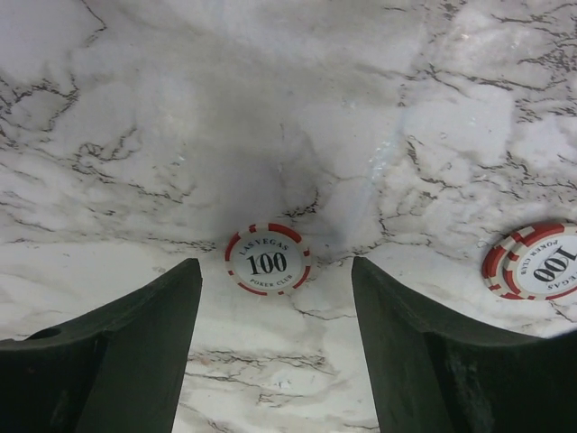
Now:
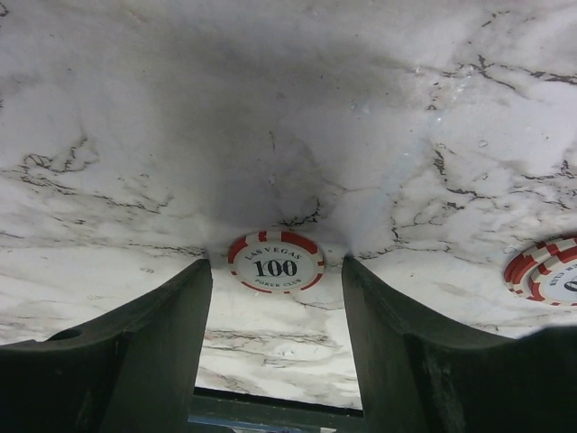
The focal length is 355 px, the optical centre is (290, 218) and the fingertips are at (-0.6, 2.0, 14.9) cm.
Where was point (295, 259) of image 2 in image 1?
[283, 251]
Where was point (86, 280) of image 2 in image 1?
[98, 284]
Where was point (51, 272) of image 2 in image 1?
[68, 273]
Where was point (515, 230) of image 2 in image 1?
[482, 221]
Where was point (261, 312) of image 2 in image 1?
[261, 324]
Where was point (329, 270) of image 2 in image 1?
[326, 268]
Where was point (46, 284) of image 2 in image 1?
[58, 289]
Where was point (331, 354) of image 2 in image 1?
[328, 385]
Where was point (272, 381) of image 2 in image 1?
[266, 429]
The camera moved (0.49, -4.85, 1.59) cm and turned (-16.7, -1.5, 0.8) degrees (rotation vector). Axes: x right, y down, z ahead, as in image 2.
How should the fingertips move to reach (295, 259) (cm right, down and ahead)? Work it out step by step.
In image 1: (283, 251)
Lens distortion: small
With the camera's turn undone = (283, 251) rotated by (16.7, 1.5, -0.8) degrees = (292, 147)
Disparity in y = 147 - 259 = -112 px
Pixels from centre = 147 - 218 = -71 px
Depth = (focal length × move down - pixels from centre × move ahead) / disparity = (355 × (-4.85) - (-71) × 1.59) / (-112) = (-1721.75 - (-112.89)) / (-112) = -1608.86 / (-112) = 14.4 cm
Right of the camera = (x - centre x) × depth / focal length = (295 - 290) × 14.4 / 355 = 0.2 cm
Down from the camera = (y - centre y) × depth / focal length = (259 - 218) × 14.4 / 355 = 1.7 cm
From the fingertips = (right, down, depth) - fingertips = (0.2, 1.7, 14.4) - (-0.6, 2.0, 14.9) = (0.8, -0.3, -0.5) cm
Between the fingers? yes
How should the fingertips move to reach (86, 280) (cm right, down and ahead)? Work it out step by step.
In image 1: (98, 284)
Lens distortion: small
With the camera's turn undone = (98, 284) rotated by (16.7, 1.5, -0.8) degrees = (112, 182)
Disparity in y = 182 - 280 = -98 px
Pixels from centre = 182 - 218 = -36 px
Depth = (focal length × move down - pixels from centre × move ahead) / disparity = (355 × (-4.85) - (-36) × 1.59) / (-98) = (-1721.75 - (-57.24)) / (-98) = -1664.51 / (-98) = 17.0 cm
Right of the camera ≈ -10.0 cm
Down from the camera ≈ 3.0 cm
From the fingertips = (right, down, depth) - fingertips = (-10.0, 3.0, 17.0) - (-0.6, 2.0, 14.9) = (-9.4, 1.0, 2.1) cm
Between the fingers? no
